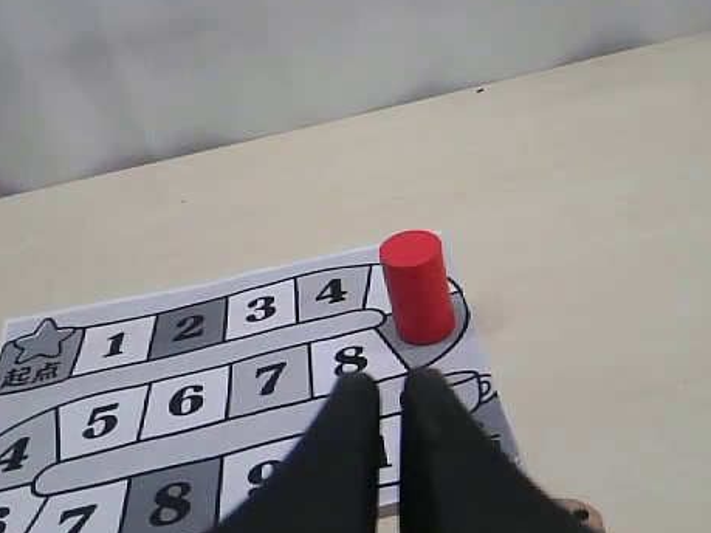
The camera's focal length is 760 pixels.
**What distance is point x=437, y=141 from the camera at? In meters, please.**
0.621

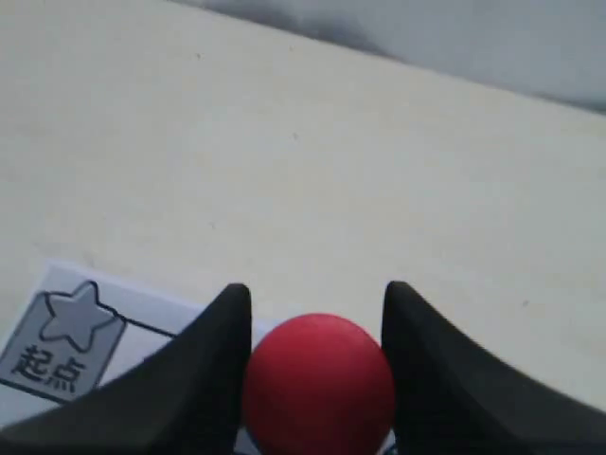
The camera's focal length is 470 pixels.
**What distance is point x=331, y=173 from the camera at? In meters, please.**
0.309

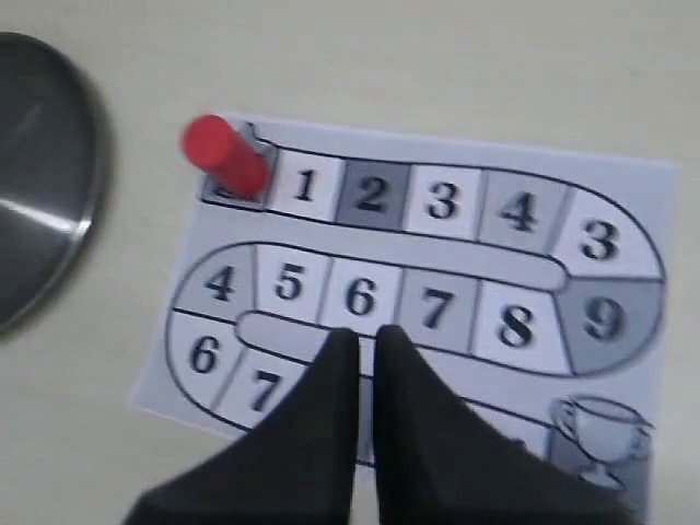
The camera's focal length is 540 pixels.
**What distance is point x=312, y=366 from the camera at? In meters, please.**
0.097

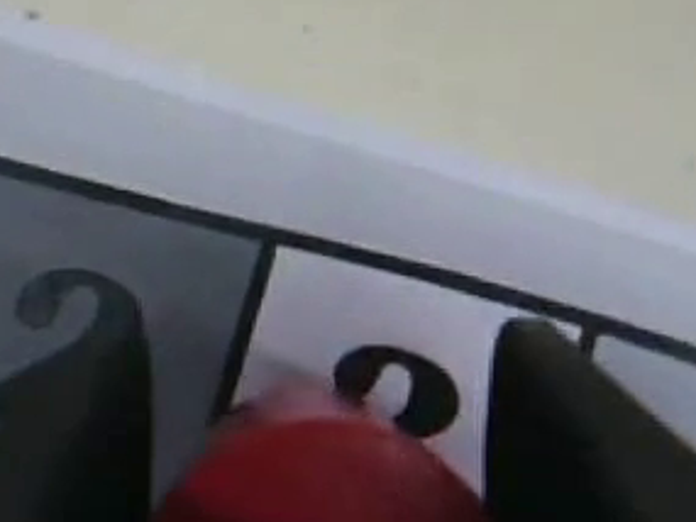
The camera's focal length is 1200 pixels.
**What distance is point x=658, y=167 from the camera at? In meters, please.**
0.175

